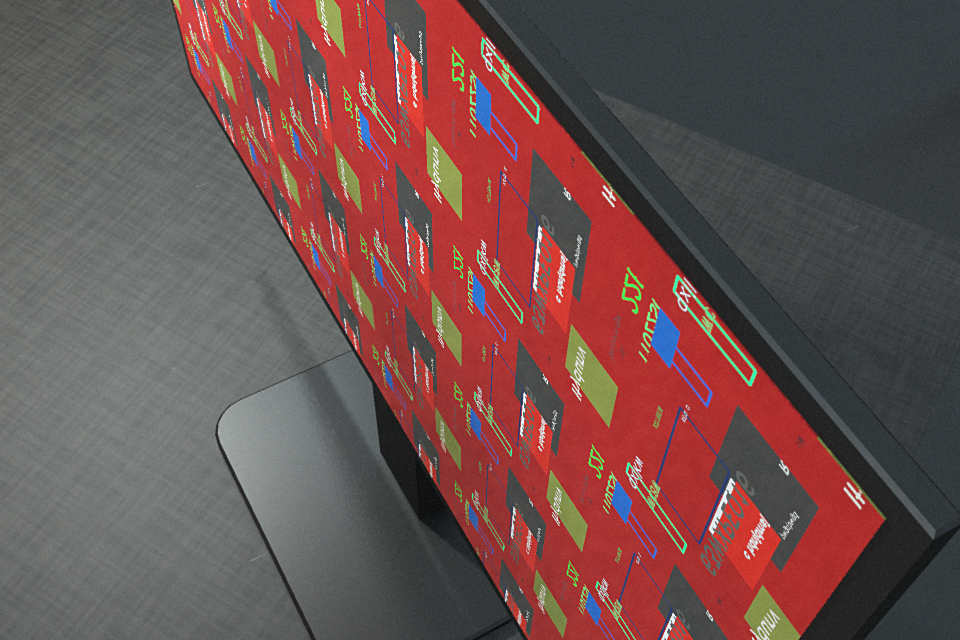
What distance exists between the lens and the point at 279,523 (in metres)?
0.709

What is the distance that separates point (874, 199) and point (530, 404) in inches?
61.98

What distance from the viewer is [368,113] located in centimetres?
41.3

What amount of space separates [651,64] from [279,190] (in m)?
1.465

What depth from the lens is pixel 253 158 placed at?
662mm

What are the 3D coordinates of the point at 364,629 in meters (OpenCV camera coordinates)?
(-0.068, 0.183, 0.670)

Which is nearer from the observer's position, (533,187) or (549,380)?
(533,187)

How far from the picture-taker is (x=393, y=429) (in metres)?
0.667

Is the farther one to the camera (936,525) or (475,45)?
(475,45)

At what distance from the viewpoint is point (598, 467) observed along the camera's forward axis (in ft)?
1.131

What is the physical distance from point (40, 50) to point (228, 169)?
0.730 ft

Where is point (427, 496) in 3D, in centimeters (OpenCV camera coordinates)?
(-3.2, 10.8, 69.1)

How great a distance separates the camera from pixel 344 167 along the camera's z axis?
0.477m

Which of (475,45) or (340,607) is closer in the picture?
(475,45)

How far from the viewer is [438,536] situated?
2.313 feet

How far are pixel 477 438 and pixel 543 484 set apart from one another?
0.062 meters

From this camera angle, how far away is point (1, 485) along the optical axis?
0.732 m

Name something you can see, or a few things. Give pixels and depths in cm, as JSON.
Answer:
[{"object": "monitor", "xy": [530, 358], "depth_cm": 36.1}]
